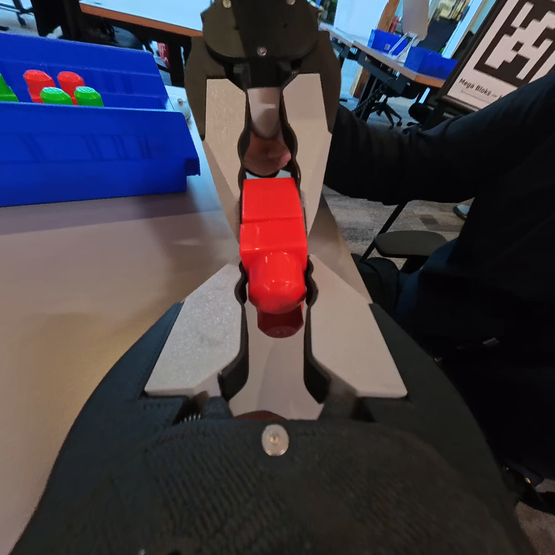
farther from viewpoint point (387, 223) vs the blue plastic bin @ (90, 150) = Point (387, 223)
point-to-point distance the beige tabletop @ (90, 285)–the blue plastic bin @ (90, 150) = 0.138 m
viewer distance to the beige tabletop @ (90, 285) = 0.215 m
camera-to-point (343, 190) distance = 0.355 m
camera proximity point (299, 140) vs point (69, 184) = Point (299, 140)
